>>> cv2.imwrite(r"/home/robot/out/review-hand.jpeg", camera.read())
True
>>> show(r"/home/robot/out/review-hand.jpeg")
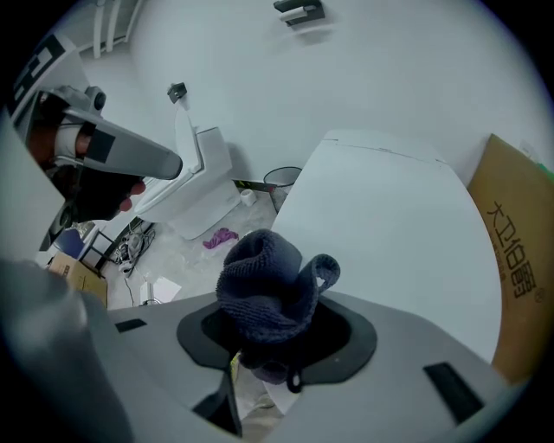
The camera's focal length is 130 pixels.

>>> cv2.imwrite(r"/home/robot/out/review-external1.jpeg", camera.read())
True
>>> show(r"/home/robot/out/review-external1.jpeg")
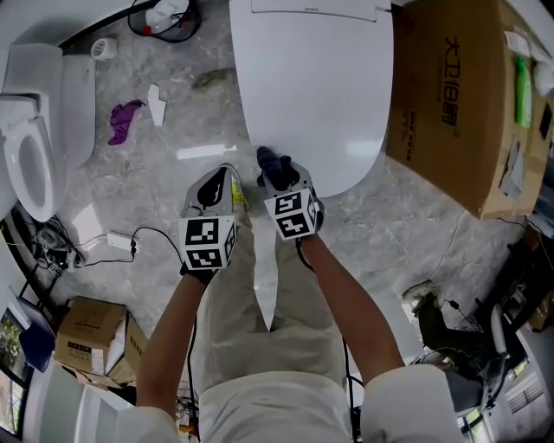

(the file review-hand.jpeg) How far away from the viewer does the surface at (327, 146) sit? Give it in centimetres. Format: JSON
{"estimate_cm": 31.7}
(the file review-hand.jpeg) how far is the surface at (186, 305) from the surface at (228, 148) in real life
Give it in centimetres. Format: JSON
{"estimate_cm": 115.7}
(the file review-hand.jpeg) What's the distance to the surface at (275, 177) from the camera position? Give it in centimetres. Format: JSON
{"estimate_cm": 87.4}
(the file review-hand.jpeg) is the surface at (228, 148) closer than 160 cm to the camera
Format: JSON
{"estimate": true}
